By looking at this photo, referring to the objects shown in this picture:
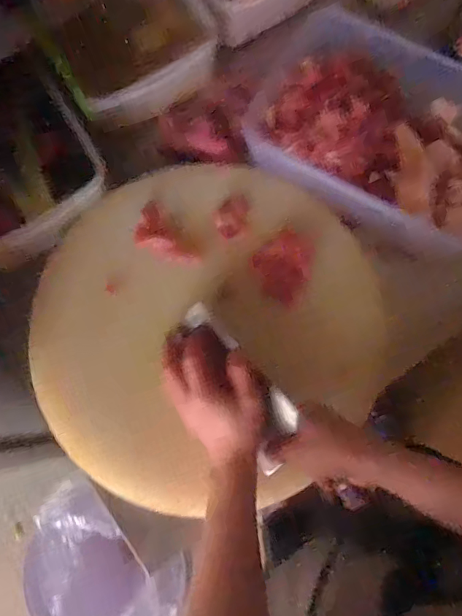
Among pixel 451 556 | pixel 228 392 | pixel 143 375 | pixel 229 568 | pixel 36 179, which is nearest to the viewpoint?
pixel 451 556

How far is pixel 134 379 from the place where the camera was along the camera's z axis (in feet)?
1.97

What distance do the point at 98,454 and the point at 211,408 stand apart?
0.557 feet

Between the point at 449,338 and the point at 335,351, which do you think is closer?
the point at 449,338

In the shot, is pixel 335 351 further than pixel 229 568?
Yes

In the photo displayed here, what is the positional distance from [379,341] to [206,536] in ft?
1.08

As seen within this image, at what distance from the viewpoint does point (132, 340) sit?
608 millimetres

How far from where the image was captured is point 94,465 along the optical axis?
1.785ft

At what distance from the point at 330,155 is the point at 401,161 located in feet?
0.29

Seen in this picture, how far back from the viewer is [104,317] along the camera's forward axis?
59.6 centimetres

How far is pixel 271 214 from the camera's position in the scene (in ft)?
2.07

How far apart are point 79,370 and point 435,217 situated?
47.7 cm

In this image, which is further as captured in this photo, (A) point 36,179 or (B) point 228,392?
(A) point 36,179

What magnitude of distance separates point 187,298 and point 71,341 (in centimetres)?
15.9

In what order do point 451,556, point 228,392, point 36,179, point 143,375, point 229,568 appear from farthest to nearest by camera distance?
point 143,375
point 36,179
point 228,392
point 229,568
point 451,556

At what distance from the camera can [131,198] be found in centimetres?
60.7

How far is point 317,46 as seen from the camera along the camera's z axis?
565mm

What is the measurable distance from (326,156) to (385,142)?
0.249 ft

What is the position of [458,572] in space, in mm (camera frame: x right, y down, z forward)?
(179, 208, 368)

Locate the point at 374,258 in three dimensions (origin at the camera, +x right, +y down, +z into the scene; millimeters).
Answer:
(185, -65, 604)

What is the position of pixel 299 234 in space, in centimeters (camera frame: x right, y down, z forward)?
(9.2, -9.8, 62.8)

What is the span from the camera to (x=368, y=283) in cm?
61.2

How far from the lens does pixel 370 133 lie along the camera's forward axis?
584 millimetres
